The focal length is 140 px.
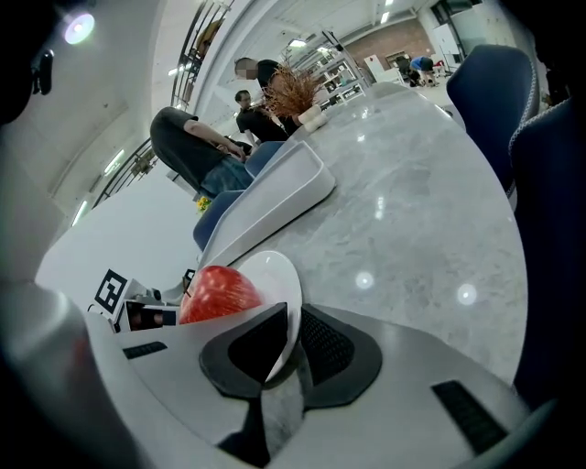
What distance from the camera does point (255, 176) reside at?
0.699 metres

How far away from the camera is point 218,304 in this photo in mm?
110

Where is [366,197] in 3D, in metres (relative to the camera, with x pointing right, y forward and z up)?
(0.075, 0.130, 0.041)

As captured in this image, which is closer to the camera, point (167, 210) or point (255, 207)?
point (255, 207)

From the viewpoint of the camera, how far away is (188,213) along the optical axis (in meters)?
2.383

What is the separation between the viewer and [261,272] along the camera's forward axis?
16.0 cm

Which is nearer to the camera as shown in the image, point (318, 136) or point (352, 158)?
point (352, 158)

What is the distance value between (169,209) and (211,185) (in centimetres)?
229.5

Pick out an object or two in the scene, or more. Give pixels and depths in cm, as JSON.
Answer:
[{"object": "apple", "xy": [220, 291], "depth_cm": 11.5}]

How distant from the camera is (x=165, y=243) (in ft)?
6.590

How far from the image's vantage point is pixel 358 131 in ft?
0.735

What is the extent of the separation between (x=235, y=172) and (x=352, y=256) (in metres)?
0.889

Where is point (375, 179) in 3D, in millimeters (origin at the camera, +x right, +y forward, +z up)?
(91, 134, 64)

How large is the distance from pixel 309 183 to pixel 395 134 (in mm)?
157

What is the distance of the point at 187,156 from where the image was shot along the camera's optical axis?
637 mm

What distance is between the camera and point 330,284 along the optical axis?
0.353ft

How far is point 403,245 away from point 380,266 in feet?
0.075

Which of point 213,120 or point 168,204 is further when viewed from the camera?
point 213,120
